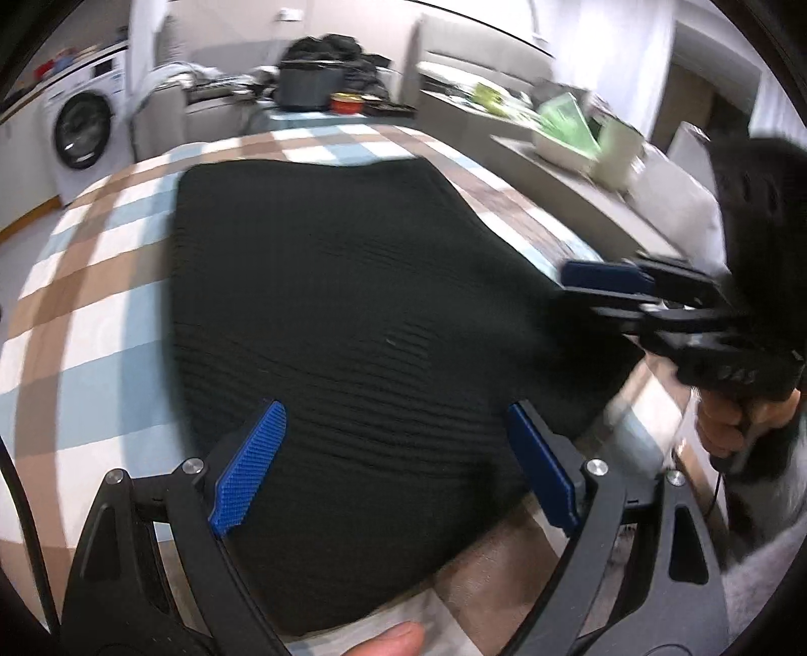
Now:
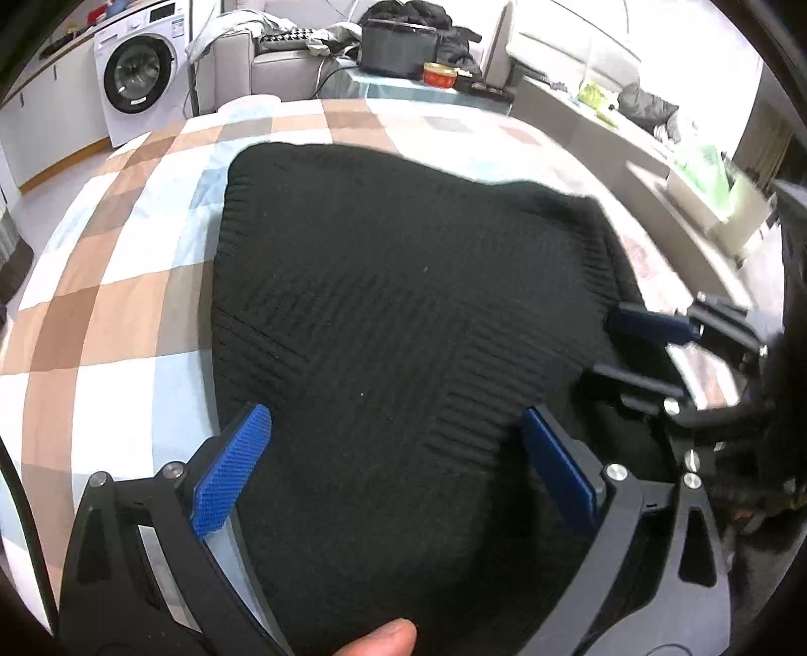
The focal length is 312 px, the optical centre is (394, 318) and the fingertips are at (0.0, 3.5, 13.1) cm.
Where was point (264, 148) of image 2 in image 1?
[207, 167]
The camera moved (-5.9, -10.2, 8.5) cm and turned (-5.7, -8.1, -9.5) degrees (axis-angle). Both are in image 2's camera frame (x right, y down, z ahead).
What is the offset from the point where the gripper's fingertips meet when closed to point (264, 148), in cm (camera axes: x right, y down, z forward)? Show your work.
Match in image 1: (207, 167)
Lens distortion: too large to triangulate
Depth by eye ≈ 19.3 cm
Right of the camera ≈ -9.8 cm
Down from the camera ≈ -12.7 cm
Offset = (right, down, depth) - fingertips = (-9.8, -12.7, 19.3) - (0.0, 3.5, 13.1) = (-9.8, -16.2, 6.2) cm
Between the fingers? no
